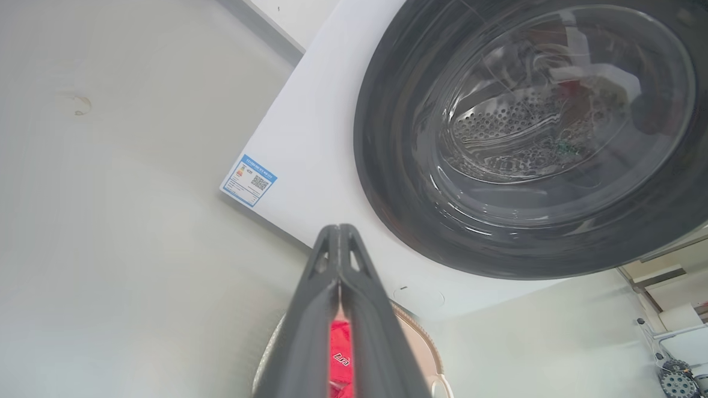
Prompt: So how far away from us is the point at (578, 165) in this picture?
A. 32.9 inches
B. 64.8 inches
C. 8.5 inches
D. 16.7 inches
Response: D

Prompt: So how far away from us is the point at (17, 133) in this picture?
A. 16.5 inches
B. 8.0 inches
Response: A

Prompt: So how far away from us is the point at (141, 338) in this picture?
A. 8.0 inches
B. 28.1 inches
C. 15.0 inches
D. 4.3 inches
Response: C

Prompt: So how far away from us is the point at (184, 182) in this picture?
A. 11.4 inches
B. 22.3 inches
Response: B

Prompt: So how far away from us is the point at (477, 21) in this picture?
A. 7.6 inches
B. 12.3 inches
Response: B

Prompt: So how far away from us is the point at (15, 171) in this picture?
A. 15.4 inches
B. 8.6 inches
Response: A

